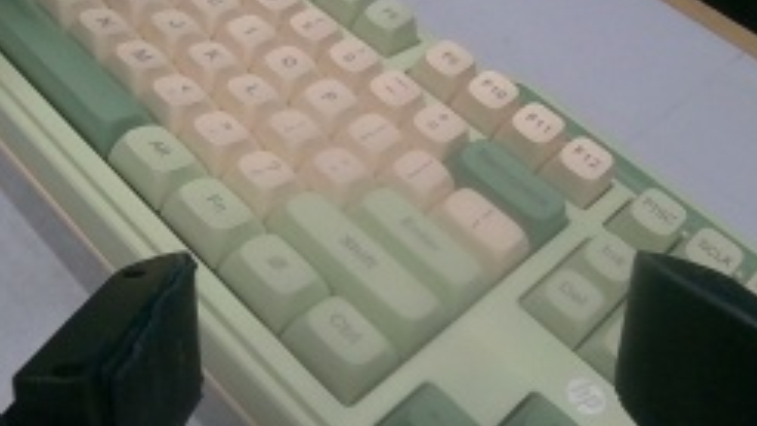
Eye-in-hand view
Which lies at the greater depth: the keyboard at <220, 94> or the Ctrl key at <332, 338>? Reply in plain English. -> Between the Ctrl key at <332, 338> and the keyboard at <220, 94>, the one that lies farther from the camera is the keyboard.
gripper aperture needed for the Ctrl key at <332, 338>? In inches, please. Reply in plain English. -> The width across the Ctrl key at <332, 338> works out to 0.9 in.
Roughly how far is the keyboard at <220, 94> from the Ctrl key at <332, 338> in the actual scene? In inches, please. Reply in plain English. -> The keyboard at <220, 94> and the Ctrl key at <332, 338> sit about 3.5 in from each other.
